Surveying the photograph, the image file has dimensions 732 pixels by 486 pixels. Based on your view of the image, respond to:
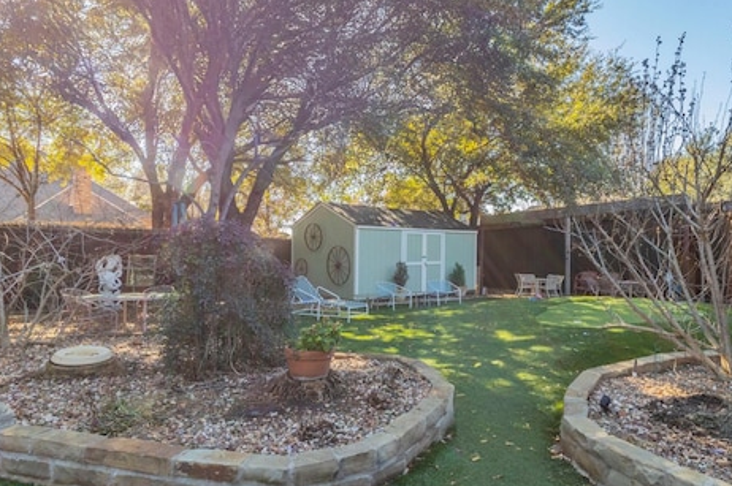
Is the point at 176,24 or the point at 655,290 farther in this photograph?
the point at 176,24

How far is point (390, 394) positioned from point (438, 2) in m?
5.12

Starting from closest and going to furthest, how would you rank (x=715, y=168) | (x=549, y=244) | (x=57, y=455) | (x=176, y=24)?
(x=57, y=455)
(x=715, y=168)
(x=176, y=24)
(x=549, y=244)

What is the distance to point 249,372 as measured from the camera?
440 cm

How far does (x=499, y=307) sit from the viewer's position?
9.64m

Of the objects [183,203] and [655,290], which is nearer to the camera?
[655,290]

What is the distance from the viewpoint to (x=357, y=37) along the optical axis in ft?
21.3

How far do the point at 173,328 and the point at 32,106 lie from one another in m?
7.60

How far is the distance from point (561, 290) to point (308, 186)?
329 inches

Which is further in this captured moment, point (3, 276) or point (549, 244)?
point (549, 244)

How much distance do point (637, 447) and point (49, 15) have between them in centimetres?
906

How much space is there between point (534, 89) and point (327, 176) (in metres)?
5.97

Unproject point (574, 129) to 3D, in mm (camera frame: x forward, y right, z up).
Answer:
(11272, 4891, 2665)

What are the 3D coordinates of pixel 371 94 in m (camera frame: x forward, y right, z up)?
(7.39, 0.11, 2.19)

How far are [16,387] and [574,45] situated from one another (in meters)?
11.6

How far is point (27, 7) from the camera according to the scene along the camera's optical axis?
7.69 metres

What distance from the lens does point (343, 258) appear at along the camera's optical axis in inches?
463

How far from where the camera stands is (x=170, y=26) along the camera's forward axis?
6.24 meters

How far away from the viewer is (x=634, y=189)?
3.85 m

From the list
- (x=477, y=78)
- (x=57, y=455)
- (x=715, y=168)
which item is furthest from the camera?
(x=477, y=78)

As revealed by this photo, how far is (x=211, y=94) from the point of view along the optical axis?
6.64 metres

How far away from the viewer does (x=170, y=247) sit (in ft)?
14.6

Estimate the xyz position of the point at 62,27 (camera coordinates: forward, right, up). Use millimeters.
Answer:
(7722, -4378, 3129)
